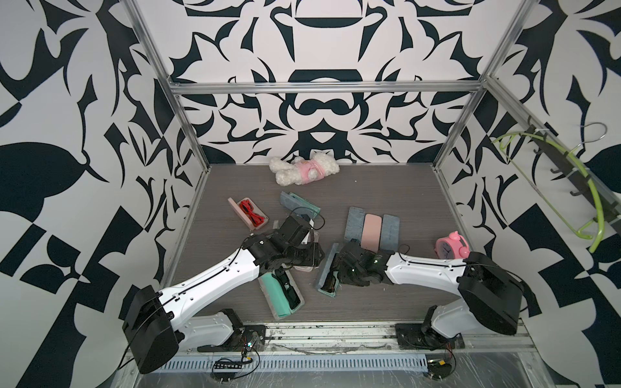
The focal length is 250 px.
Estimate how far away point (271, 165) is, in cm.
111.2
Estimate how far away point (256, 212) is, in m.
1.031
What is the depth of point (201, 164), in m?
1.225
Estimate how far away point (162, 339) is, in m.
0.379
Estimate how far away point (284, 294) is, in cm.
81.0
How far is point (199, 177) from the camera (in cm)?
123.8
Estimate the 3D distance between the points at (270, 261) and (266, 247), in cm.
4.2
